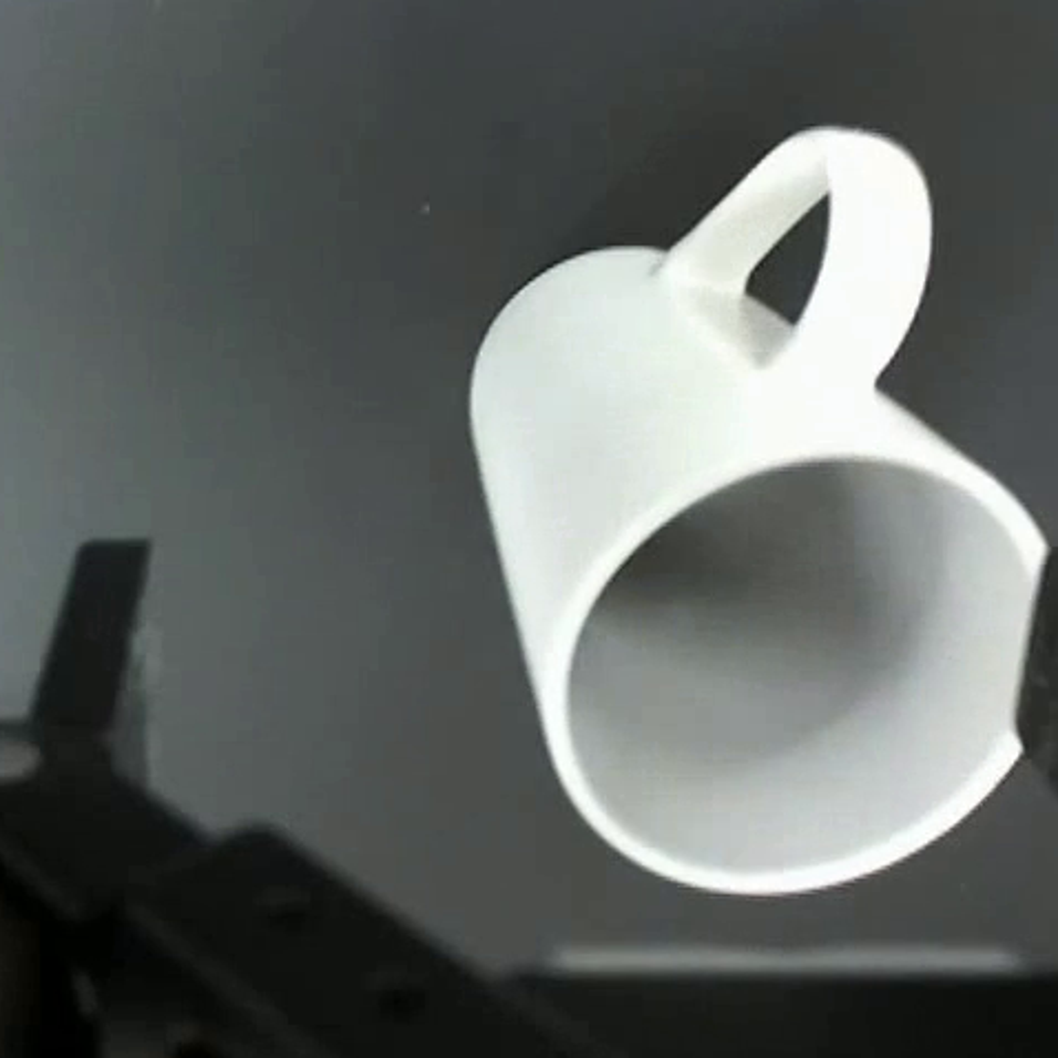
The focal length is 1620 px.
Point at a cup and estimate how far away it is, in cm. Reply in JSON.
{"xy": [764, 552], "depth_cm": 34.6}
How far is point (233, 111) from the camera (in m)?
0.35
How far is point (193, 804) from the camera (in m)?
0.43
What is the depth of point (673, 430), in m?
0.27
